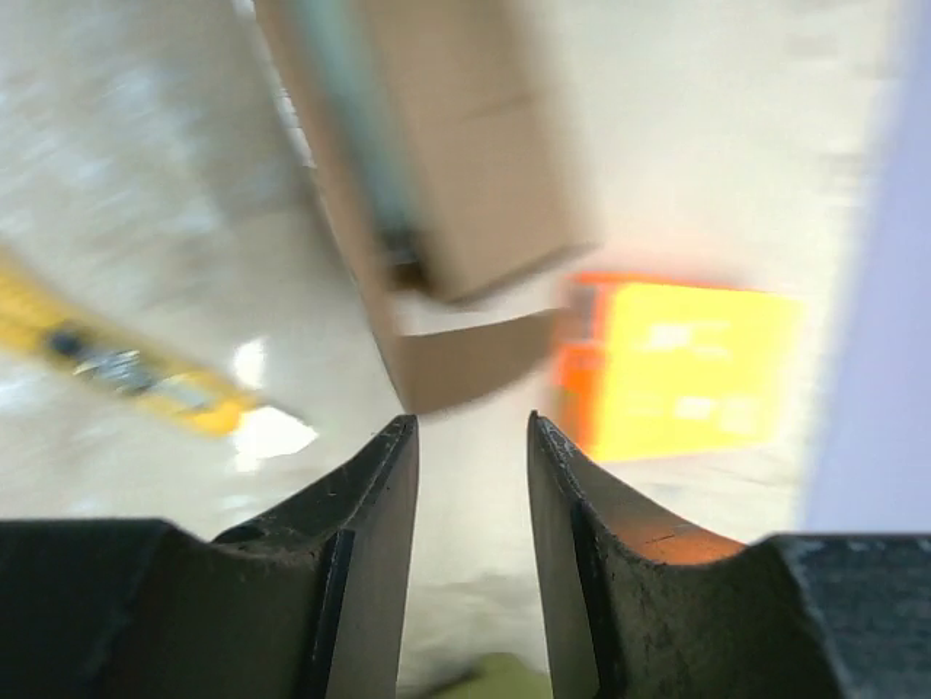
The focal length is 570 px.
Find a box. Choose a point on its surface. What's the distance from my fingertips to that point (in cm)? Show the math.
Where the fingertips would meet: at (471, 427), depth ≈ 14.9 cm
Box: at (671, 367), depth ≈ 34.6 cm
Ahead = object depth - fingertip depth = 34.6 - 14.9 = 19.7 cm
Right of the fingertips ≈ 11.9 cm
Down from the fingertips ≈ -1.2 cm
Total distance = √(ahead² + right² + down²) = √(19.7² + 11.9² + (-1.2)²) = 23.0 cm
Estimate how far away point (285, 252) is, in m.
0.266
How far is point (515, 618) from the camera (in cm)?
39.1
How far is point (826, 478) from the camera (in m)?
0.496
